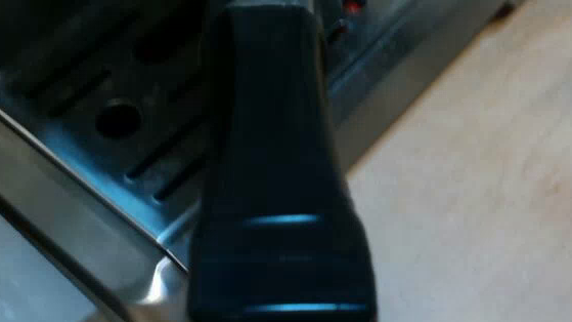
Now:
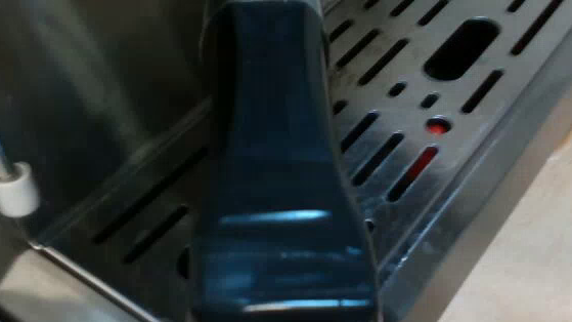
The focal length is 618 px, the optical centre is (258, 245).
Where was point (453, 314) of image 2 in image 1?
[356, 181]
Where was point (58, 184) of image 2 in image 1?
out of view
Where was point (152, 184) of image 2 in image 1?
[85, 45]
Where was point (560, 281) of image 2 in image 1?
[458, 157]
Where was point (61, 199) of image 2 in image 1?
out of view
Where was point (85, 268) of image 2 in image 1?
[17, 119]
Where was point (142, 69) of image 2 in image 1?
out of view
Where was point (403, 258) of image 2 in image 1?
hidden
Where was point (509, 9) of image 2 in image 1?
out of view
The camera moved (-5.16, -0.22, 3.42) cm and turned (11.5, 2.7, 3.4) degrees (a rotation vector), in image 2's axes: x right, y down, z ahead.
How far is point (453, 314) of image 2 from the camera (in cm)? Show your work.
Match in image 1: (356, 181)
Lens distortion: small
Without the rotation = (356, 181) rotated by (-11.5, -2.7, -3.4) degrees = (326, 301)
Parallax in x = 326 - 453 = -127 px
Pixels from centre = 326 - 258 = 68 px
Depth = (focal length × move right - pixels from centre × move ahead) / parallax = (618 × (-5.16) - 68 × 3.42) / (-127) = (-3188.88 - 232.56) / (-127) = -3421.44 / (-127) = 26.9 cm
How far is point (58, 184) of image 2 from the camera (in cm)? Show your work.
Match in image 1: out of view, so can't triangulate
Depth by eye ≈ 23.4 cm
